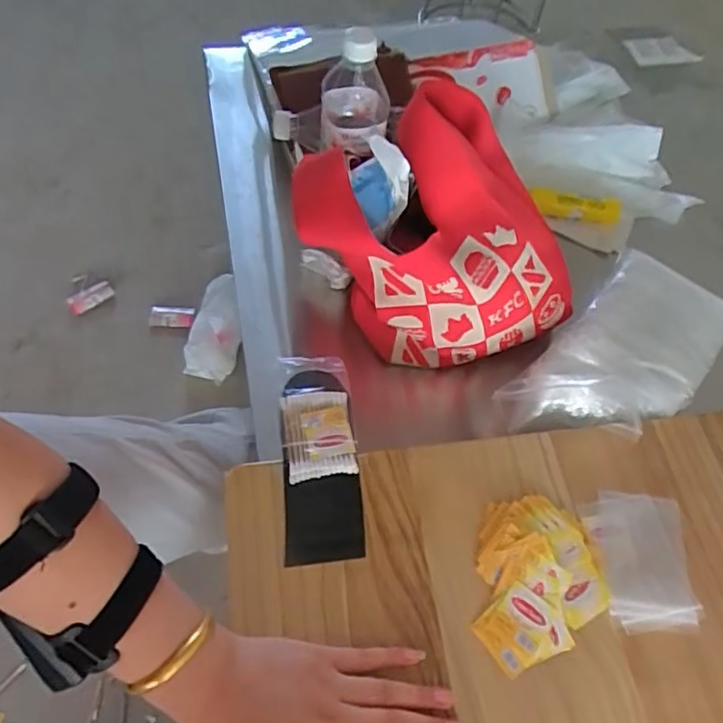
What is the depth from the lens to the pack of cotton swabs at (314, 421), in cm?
53.4
